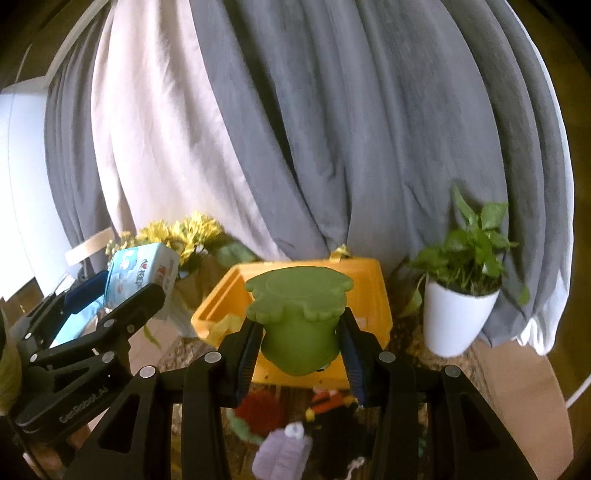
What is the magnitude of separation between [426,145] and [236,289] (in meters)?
0.453

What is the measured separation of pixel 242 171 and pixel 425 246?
47.1cm

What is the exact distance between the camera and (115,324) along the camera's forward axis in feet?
0.277

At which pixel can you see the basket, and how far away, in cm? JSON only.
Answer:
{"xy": [373, 292], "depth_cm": 34.4}

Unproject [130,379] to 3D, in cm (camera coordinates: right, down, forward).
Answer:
(-7.6, 5.6, 6.9)

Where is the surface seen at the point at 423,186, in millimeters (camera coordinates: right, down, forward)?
(243, -131, 383)

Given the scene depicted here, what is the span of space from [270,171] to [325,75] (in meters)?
0.220

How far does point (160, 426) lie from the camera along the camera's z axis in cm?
4.7

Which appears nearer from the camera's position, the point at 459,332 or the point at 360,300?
the point at 459,332

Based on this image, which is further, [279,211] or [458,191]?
[279,211]

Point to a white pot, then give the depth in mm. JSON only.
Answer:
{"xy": [462, 310], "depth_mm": 266}

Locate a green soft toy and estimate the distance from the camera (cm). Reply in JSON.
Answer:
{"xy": [300, 314], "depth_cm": 10.1}

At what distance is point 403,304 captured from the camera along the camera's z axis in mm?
460

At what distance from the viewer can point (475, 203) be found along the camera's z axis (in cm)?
28.7

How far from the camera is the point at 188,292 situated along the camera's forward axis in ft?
1.392

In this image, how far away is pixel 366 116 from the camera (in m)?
0.292

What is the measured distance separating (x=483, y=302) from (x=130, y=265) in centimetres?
41.2

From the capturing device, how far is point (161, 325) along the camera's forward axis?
526 millimetres

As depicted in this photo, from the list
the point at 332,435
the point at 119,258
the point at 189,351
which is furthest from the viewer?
the point at 189,351

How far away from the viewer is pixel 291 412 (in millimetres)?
293
